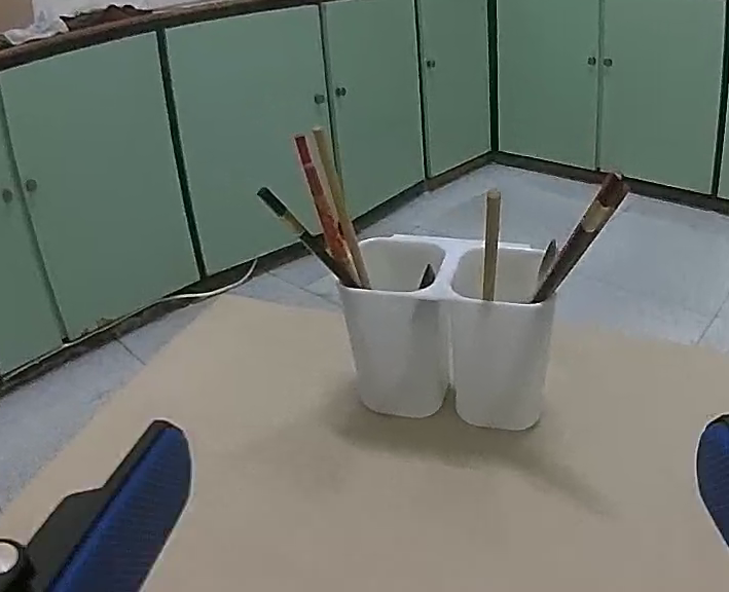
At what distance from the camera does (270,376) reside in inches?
21.72

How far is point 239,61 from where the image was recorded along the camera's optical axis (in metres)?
1.564

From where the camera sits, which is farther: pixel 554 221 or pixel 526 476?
pixel 554 221

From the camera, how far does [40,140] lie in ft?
4.204

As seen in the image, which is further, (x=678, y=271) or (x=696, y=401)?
(x=678, y=271)

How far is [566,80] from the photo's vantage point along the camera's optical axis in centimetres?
214.4

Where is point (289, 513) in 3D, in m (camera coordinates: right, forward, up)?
(-0.054, 0.413, -0.149)

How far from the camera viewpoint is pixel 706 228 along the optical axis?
5.991 ft

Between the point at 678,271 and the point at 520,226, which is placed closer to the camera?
the point at 678,271

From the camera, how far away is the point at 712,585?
30.8 cm

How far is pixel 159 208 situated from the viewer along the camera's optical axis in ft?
5.122

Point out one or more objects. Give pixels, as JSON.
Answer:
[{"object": "pale stick", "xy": [491, 247]}]

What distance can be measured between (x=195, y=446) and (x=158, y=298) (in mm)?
1242

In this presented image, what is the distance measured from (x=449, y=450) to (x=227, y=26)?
1392 millimetres

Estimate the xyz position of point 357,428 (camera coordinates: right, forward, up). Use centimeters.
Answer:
(-0.7, 48.1, -10.2)

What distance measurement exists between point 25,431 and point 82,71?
82.9cm

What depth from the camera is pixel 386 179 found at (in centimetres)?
208.5

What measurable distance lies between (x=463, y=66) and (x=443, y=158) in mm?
360
